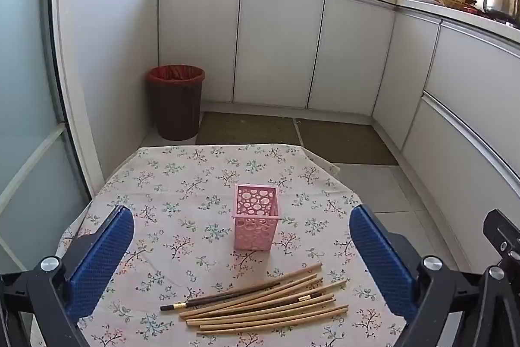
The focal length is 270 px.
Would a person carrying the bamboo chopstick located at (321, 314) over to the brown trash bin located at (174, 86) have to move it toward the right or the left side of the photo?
left
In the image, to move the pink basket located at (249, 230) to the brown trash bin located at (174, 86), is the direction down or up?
up
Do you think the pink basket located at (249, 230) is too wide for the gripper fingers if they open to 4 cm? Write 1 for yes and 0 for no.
1
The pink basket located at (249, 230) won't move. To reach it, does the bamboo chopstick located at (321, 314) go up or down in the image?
up
